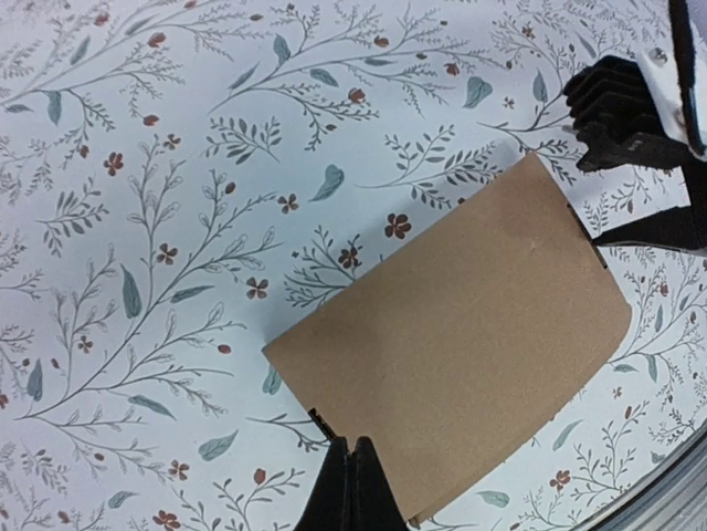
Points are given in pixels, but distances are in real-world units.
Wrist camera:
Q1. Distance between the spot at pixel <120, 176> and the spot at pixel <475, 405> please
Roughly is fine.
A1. about 0.27 m

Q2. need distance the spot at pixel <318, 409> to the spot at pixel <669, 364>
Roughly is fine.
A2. about 0.30 m

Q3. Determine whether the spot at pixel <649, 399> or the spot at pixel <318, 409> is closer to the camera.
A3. the spot at pixel <318, 409>

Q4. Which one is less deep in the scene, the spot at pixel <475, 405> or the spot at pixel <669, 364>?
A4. the spot at pixel <475, 405>

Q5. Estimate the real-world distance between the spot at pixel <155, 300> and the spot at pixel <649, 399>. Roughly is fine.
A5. about 0.39 m

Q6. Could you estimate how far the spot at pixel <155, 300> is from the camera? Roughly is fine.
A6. about 0.21 m

